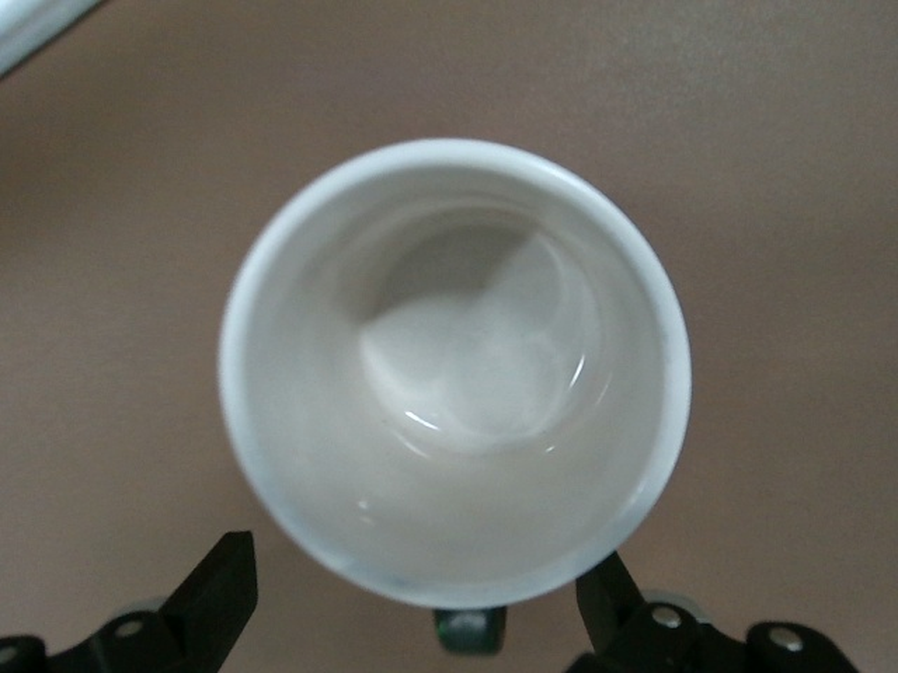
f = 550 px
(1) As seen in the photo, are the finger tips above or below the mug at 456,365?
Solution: Below
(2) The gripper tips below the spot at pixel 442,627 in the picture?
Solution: No
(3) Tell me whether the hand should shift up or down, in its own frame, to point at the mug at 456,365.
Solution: Up
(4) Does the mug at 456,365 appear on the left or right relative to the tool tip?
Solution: Right
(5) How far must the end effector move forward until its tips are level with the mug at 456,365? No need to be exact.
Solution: Around 4 centimetres
